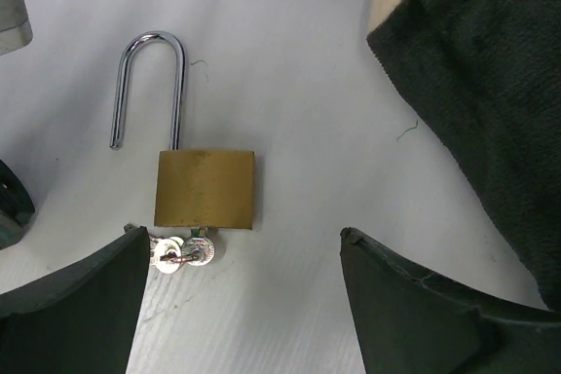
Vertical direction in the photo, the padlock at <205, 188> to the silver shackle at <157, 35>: up.
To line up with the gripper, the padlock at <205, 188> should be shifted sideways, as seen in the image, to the right.
